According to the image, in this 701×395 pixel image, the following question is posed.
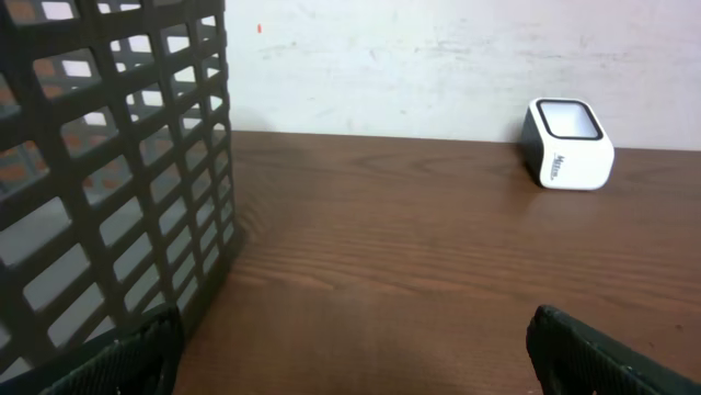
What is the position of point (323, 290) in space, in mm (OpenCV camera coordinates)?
(-26, 82, 318)

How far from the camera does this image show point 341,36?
536mm

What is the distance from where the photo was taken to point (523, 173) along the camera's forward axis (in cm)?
50.4

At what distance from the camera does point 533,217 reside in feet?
1.360

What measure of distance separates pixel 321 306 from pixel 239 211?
0.175 metres

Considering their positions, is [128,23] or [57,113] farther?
[128,23]

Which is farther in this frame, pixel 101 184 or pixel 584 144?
pixel 584 144

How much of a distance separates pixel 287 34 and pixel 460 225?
38.4 cm

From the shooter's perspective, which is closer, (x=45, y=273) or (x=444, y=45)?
(x=45, y=273)

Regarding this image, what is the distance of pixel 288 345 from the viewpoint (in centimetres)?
27.2

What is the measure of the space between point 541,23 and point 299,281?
486 mm

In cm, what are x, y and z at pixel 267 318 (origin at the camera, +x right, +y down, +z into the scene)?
(-7.0, 9.9, 29.1)

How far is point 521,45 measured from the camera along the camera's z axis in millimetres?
518

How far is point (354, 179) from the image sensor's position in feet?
1.585

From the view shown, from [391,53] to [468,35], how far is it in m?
0.114

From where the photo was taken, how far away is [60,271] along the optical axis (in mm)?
146

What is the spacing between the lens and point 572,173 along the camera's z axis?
453 mm

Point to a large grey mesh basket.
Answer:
(110, 175)
